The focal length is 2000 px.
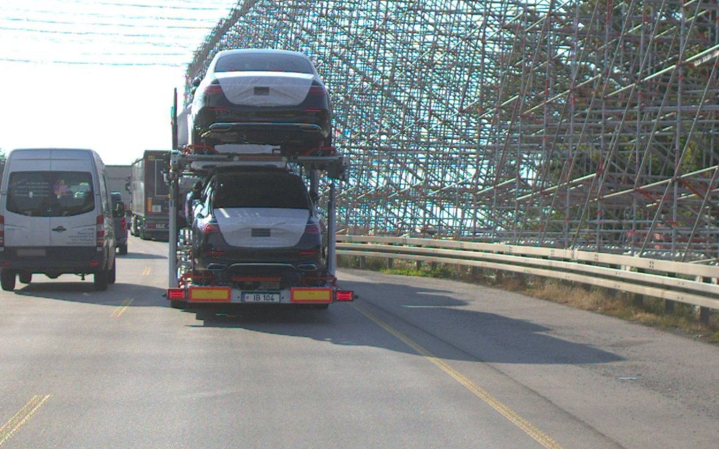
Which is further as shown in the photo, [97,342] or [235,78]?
[235,78]

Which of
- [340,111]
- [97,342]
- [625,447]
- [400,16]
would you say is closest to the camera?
[625,447]

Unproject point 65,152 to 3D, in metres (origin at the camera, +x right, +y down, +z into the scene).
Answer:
(-5.25, -1.28, 35.56)

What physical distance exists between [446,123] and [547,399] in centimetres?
4616

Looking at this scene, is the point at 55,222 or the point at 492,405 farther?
the point at 55,222

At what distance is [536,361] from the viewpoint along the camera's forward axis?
70.5ft

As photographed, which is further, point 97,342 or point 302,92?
point 302,92

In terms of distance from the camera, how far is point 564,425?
15.1 metres

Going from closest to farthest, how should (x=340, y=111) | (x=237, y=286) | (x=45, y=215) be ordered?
1. (x=340, y=111)
2. (x=237, y=286)
3. (x=45, y=215)

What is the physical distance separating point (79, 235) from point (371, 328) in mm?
10116

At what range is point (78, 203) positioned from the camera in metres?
35.6

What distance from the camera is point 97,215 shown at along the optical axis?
116 feet

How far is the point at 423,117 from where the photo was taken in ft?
214

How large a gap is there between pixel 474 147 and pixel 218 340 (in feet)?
121

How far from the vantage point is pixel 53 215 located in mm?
35278

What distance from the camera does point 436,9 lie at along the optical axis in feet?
209

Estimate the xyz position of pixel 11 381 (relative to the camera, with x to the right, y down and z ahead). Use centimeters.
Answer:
(-312, 140, 1783)

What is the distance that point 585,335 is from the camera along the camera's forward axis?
26089 mm

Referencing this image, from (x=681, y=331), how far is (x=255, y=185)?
612 centimetres

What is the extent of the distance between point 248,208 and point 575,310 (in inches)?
292

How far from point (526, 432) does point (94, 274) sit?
22.9 meters

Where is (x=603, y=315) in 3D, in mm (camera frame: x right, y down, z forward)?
(3696, 1380, 30398)

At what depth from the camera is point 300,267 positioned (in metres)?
26.5
